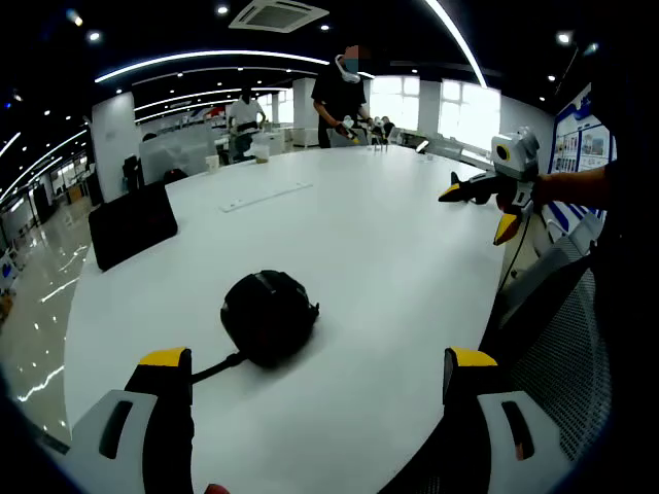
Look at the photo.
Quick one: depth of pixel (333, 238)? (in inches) Roughly 16.7in.
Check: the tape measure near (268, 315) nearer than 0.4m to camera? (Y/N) Y
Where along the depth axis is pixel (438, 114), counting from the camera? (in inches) 161.9in or so.
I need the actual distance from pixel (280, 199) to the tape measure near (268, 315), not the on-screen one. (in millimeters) Just about 476mm.
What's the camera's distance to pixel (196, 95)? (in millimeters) It's about 4181mm away.
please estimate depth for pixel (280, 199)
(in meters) It's 0.600m away.
